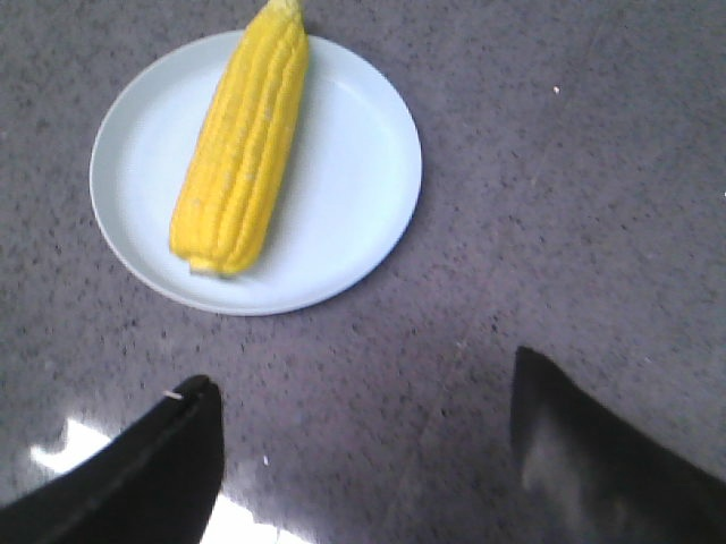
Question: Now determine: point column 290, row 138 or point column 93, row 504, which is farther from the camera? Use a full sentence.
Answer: Between point column 93, row 504 and point column 290, row 138, the one that lies farther from the camera is point column 290, row 138.

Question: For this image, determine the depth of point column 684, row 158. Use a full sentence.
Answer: The range from the camera to point column 684, row 158 is 0.353 metres.

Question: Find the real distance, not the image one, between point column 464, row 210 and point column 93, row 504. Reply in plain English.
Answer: Straight-line distance, point column 464, row 210 to point column 93, row 504: 0.288 metres.

